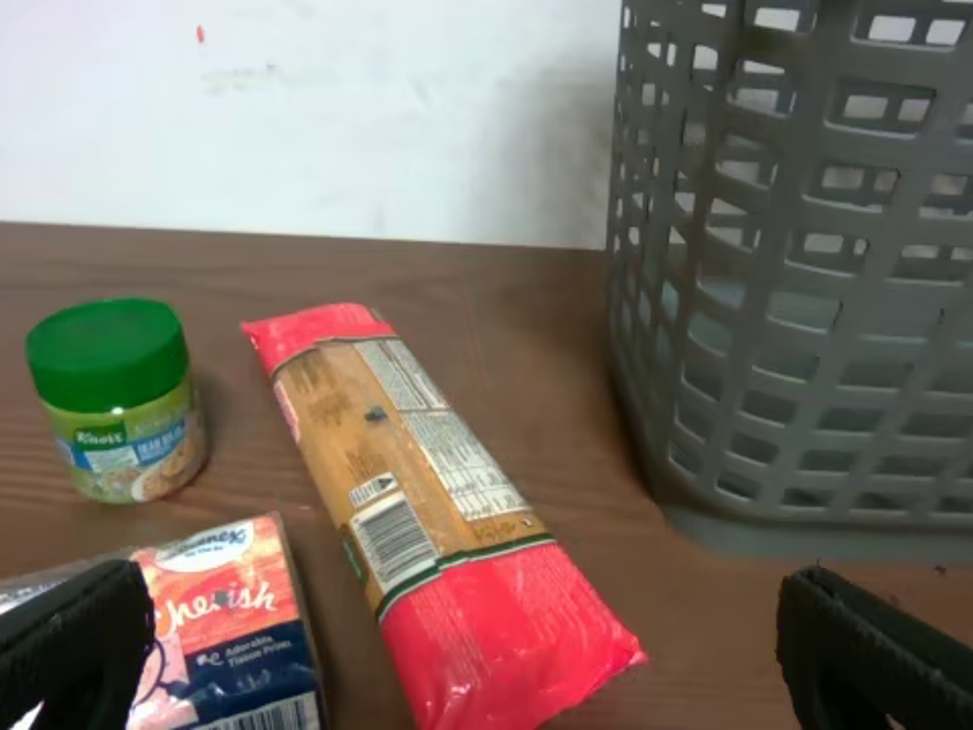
wrist cam up-down from the tool axis to the long multicoloured tissue pack at pixel (232, 672):
down by 10.1 cm
the long multicoloured tissue pack at pixel (232, 672) forward distance from tips along the tool axis:
6.8 cm
the red pasta packet at pixel (503, 631) from fingertips, gripper axes:
right by 1.5 cm, down by 12.1 cm, forward by 10.3 cm
forward distance from fingertips along the tool axis to the jar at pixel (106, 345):
19.3 cm
the jar lateral position vs fingertips:
left by 15.9 cm
